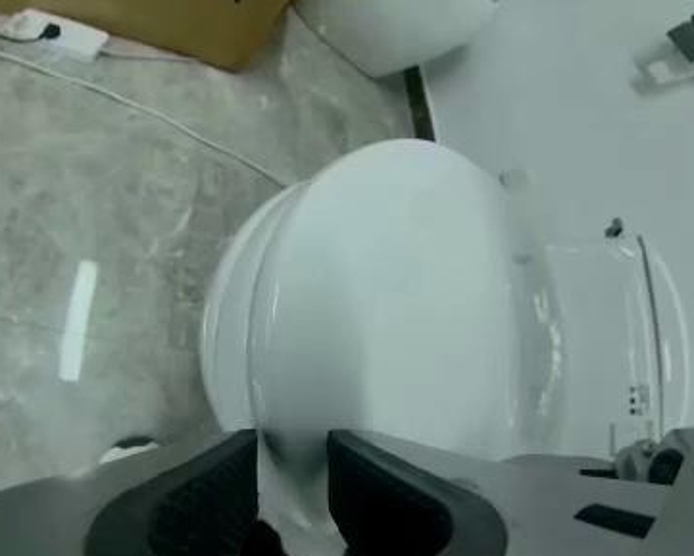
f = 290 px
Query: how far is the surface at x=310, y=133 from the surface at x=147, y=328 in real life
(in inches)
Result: about 25.7 in
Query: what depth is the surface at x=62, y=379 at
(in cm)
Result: about 29.4 cm
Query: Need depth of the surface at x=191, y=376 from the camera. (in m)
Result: about 0.438 m
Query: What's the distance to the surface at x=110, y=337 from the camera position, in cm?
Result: about 35.9 cm
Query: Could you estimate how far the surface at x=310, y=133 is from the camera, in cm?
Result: about 76.8 cm
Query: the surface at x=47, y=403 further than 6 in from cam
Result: yes
